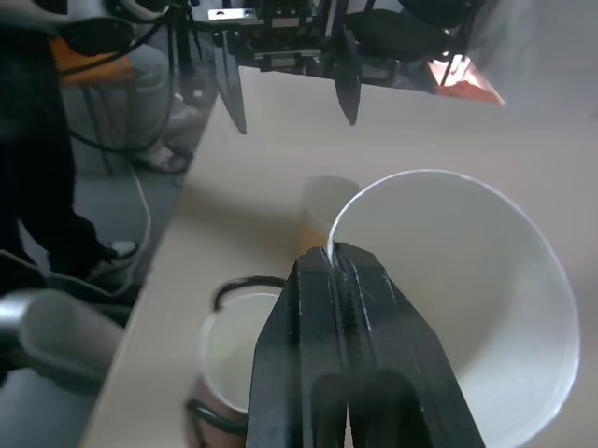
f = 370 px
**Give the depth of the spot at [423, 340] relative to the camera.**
The distance from the camera to the spot at [423, 340] is 6.3 centimetres.

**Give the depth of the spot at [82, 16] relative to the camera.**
The distance from the camera to the spot at [82, 16] is 30.3 centimetres.

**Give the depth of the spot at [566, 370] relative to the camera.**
The distance from the camera to the spot at [566, 370] is 8.7 centimetres.

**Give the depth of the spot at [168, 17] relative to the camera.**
The distance from the camera to the spot at [168, 17] is 35.0 centimetres.

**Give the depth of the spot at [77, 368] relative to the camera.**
The distance from the camera to the spot at [77, 368] is 46.1 centimetres.

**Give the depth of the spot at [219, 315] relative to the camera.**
The distance from the camera to the spot at [219, 315] is 22.3 centimetres.

